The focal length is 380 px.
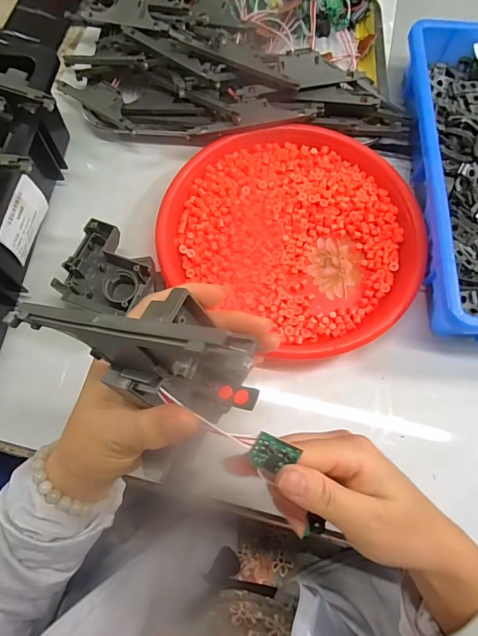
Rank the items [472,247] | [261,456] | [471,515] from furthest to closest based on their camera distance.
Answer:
[472,247] > [471,515] > [261,456]

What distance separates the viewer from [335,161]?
413mm

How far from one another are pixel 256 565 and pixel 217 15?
575mm

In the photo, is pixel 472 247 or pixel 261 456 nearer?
pixel 261 456

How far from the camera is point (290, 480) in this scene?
19.6cm

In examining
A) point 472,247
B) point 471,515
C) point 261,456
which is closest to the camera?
point 261,456

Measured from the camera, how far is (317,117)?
16.48 inches

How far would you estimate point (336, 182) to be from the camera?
406mm

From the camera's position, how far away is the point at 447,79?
43.4 cm

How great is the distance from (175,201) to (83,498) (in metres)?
0.279

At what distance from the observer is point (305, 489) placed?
7.79 inches

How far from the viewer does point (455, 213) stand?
0.374 meters

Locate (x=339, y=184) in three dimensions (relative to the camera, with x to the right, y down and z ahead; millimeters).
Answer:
(107, -142, 406)

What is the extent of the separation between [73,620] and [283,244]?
0.335 m

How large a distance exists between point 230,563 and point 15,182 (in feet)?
1.307

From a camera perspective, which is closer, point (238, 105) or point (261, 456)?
point (261, 456)

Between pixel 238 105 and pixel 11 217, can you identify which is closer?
pixel 11 217

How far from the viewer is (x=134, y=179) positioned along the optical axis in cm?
43.2

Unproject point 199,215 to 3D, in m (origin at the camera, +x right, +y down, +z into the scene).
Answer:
(-0.041, -0.105, 0.391)

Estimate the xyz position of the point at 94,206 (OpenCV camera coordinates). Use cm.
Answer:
(-16.0, -12.3, 42.0)

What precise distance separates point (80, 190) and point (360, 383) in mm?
361

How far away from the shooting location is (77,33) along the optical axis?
512mm

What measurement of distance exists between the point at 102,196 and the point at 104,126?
3.28 inches
